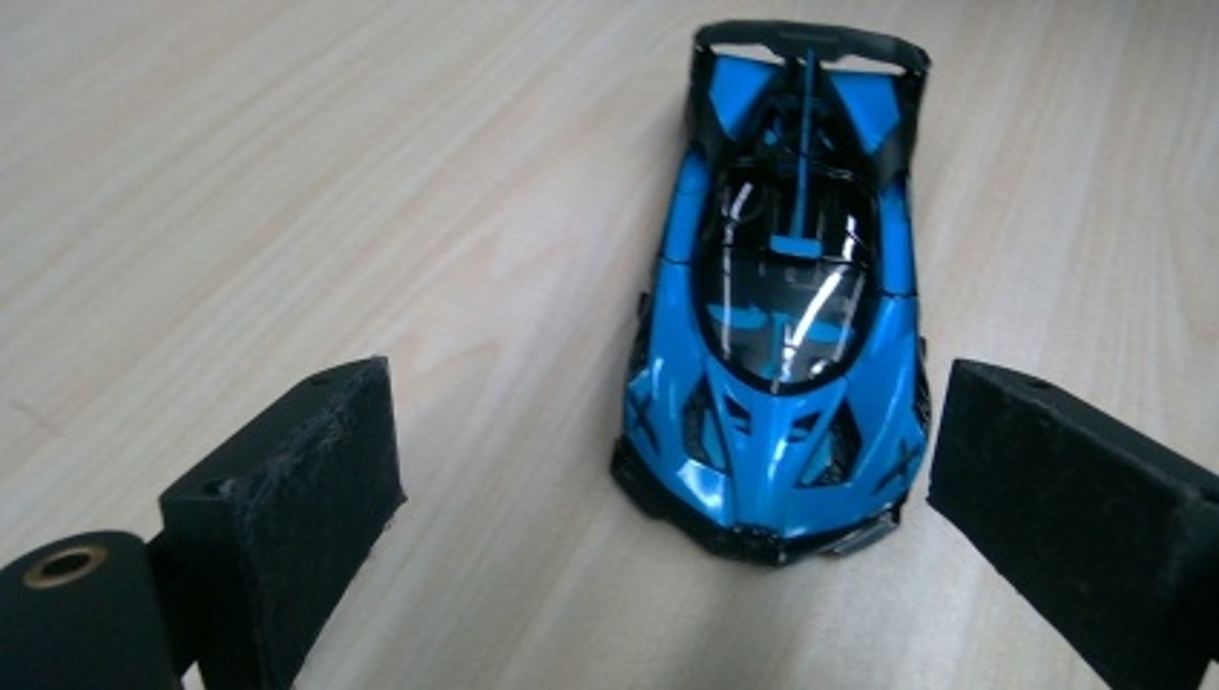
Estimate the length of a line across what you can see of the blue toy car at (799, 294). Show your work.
Physical span ≈ 6.1 cm
Edge pixels: (657, 270), (915, 314)
Span in pixels = √((915 - 657)² + (314 - 270)²) = 262 px
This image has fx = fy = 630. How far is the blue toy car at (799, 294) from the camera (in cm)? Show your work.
Distance = focal length × physical span / span in pixels = 630 × 6.1 / 262 = 14.7 cm
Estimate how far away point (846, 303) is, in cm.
14.6
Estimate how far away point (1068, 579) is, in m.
0.073
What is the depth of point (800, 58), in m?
0.180
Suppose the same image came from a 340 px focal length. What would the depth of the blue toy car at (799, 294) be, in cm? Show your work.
Distance = focal length × physical span / span in pixels = 340 × 6.1 / 262 = 7.9 cm
